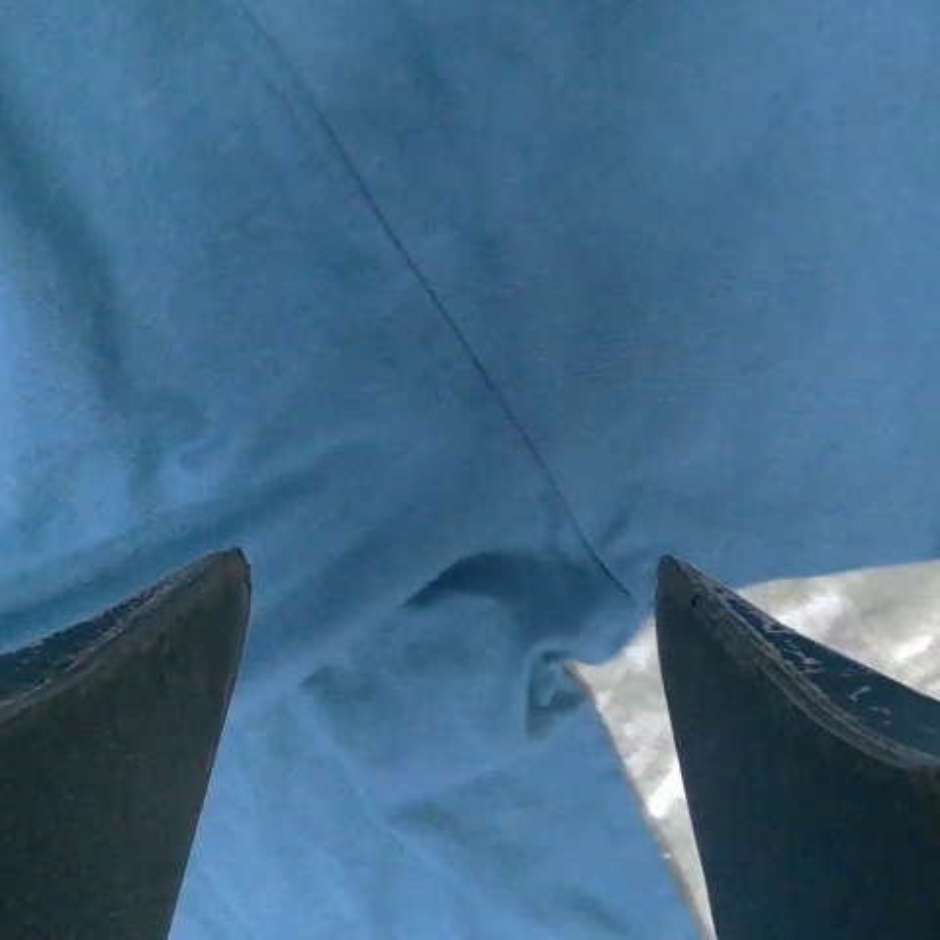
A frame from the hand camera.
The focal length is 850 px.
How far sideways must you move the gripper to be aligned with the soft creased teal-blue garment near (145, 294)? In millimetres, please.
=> left 61
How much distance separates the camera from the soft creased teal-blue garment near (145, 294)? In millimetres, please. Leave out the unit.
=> 166
